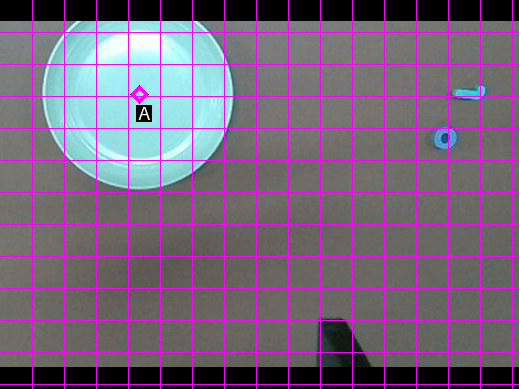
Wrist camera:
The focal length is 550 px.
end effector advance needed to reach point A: 43.0 centimeters
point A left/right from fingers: 4.7 centimeters to the left
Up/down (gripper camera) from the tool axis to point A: Up
